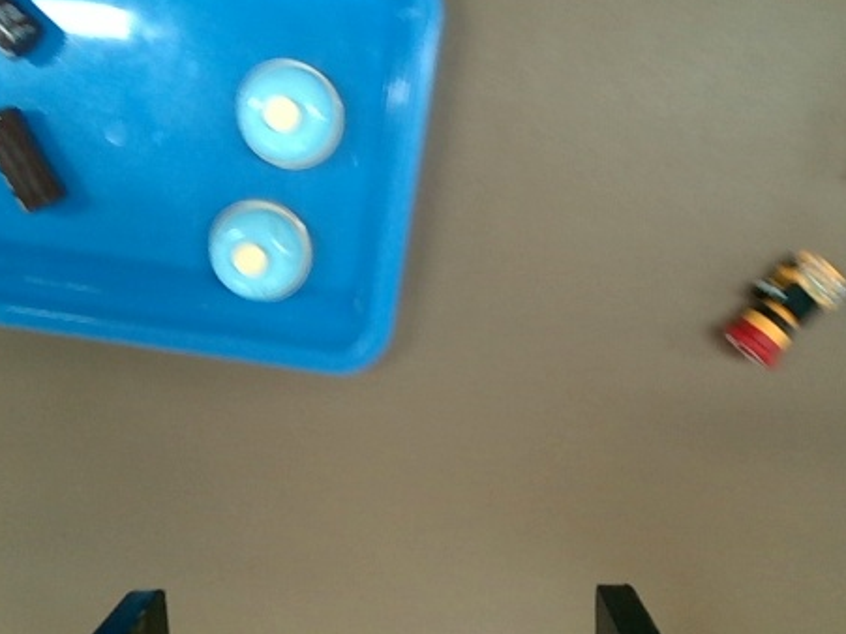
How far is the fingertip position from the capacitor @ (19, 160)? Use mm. 412 mm.
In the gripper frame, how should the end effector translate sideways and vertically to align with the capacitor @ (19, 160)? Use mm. Left 242 mm, up 136 mm.
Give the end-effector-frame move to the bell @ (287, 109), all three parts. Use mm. Left 70 mm, up 162 mm, forward 284 mm.
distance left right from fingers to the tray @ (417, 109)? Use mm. Right 6 mm.
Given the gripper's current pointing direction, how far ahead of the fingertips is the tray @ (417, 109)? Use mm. 296 mm.
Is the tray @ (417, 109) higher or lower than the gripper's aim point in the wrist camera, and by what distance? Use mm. Up 164 mm.
